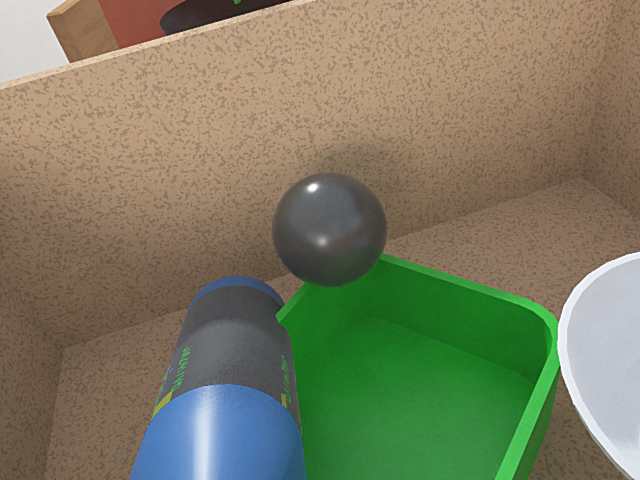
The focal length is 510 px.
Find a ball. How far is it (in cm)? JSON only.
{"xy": [329, 229], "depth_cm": 22.3}
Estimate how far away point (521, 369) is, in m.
0.258
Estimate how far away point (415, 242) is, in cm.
35.3
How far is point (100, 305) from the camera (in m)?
0.326
